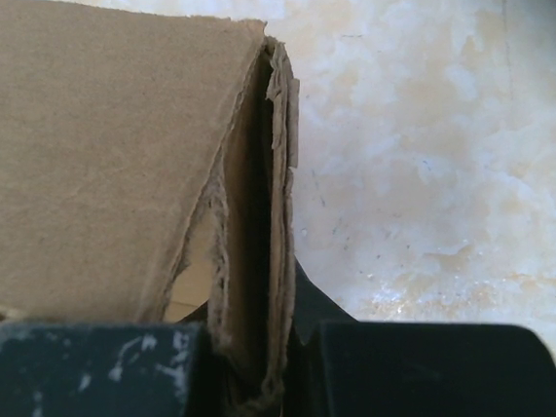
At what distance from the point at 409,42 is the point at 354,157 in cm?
8.2

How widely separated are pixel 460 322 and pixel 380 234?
66 millimetres

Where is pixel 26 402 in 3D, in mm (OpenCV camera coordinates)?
(-20, 15, 29)

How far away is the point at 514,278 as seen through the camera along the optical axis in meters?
0.214

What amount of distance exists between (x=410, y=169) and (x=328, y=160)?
1.92 inches

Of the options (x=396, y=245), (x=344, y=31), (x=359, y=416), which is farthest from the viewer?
(x=344, y=31)

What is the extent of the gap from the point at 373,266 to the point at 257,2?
184mm

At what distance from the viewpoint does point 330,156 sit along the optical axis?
0.757ft

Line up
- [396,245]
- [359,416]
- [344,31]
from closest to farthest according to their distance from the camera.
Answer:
1. [359,416]
2. [396,245]
3. [344,31]

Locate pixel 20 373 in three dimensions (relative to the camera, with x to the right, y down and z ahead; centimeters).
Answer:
(-2.1, 1.3, 3.1)

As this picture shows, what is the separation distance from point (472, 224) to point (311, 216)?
9.4cm

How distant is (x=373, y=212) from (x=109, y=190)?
0.627ft

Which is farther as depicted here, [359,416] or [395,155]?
[395,155]

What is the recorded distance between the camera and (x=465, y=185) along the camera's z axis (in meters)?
0.223

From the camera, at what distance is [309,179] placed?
23.0 centimetres

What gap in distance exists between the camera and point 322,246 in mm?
224

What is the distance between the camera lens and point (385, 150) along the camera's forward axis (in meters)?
0.229

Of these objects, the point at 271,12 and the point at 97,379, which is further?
the point at 271,12

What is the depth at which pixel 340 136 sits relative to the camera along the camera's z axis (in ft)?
0.762

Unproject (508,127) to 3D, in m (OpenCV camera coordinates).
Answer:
(0.138, -0.049, 0.226)

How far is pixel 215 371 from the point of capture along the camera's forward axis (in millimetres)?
40

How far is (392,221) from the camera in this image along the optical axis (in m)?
0.223

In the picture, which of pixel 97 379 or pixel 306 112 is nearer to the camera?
pixel 97 379
